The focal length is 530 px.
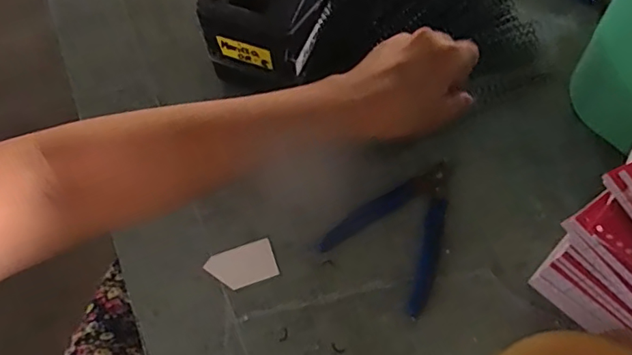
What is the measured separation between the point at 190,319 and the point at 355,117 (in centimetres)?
18.4

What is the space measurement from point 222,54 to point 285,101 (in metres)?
0.102

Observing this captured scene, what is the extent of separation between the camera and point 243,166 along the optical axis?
0.345 m

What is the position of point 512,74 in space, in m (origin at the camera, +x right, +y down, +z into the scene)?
(0.168, -0.088, 0.449)

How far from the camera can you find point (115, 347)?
0.507 metres

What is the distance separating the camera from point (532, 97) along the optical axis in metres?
0.441

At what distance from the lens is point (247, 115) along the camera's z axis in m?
0.341

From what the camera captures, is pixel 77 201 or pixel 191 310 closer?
pixel 77 201

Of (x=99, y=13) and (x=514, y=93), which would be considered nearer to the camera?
(x=514, y=93)

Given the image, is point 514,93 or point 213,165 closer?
point 213,165

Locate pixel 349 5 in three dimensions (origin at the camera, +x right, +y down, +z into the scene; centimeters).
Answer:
(2.8, -14.2, 43.7)

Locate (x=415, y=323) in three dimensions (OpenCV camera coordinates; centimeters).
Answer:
(7.0, 10.2, 36.8)

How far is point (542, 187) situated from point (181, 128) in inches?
10.84

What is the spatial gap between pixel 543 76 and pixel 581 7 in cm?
10.5

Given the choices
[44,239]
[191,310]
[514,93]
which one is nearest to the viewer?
[44,239]

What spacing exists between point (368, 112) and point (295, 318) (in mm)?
153

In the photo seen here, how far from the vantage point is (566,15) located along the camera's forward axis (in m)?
0.493

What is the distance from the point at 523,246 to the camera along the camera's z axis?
1.290 feet

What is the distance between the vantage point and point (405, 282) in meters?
0.381

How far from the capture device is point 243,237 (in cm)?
39.9

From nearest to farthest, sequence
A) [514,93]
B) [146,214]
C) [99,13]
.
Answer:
[146,214] < [514,93] < [99,13]

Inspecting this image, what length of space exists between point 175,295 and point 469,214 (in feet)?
0.748

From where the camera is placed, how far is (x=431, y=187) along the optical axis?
409mm
